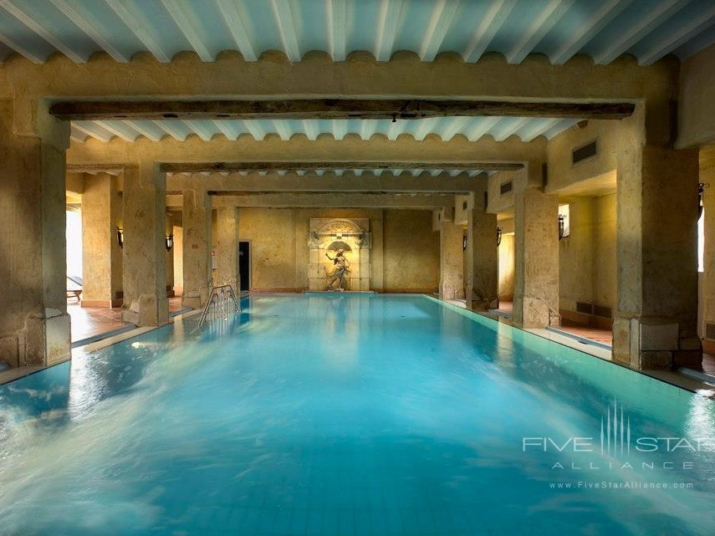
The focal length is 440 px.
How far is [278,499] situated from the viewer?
9.00 ft

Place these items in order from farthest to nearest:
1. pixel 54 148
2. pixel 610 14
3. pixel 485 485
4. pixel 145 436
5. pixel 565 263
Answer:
pixel 565 263, pixel 54 148, pixel 610 14, pixel 145 436, pixel 485 485

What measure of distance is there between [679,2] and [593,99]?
4.84 ft

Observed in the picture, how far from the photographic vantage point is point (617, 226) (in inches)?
243

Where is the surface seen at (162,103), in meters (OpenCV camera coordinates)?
(-2.62, -2.21, 5.77)

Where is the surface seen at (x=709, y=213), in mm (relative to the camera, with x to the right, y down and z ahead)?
(5503, -852, 7067)

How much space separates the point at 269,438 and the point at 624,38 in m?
5.63

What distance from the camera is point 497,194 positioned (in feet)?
37.2

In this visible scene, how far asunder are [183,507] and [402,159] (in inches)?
286

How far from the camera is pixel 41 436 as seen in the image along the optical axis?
11.8 feet

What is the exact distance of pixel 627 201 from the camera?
6.00m

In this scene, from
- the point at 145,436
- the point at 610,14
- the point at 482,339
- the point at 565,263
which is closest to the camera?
the point at 145,436

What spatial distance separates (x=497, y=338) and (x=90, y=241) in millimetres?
12017

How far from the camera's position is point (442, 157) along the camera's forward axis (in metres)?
8.69

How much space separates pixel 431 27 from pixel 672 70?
3299mm

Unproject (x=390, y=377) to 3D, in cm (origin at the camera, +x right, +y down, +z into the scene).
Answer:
(43, 143, 572)

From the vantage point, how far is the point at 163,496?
108 inches

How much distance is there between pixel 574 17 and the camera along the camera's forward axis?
184 inches

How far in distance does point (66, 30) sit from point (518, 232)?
27.8 feet

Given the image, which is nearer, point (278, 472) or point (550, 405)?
point (278, 472)

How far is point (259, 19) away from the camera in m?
4.69

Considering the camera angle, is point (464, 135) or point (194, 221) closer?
point (464, 135)

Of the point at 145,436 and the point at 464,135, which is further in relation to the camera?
the point at 464,135
